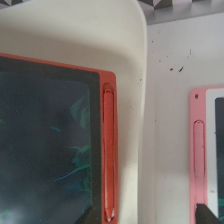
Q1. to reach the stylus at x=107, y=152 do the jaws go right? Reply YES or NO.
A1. NO

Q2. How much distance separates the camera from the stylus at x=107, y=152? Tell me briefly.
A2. The stylus at x=107, y=152 sits 15.2 cm from the camera.

